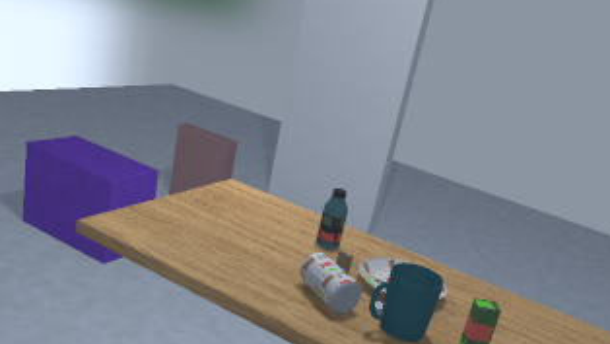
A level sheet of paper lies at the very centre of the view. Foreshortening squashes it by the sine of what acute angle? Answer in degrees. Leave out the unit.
17

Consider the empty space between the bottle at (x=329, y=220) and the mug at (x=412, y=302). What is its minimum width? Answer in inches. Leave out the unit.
10.7

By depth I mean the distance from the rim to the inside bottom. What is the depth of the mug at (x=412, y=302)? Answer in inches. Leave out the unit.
4.1

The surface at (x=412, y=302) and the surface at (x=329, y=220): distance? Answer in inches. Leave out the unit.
14.4

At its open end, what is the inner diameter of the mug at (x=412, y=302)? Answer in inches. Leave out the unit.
3.6

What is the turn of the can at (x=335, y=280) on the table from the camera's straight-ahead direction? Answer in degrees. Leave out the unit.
33

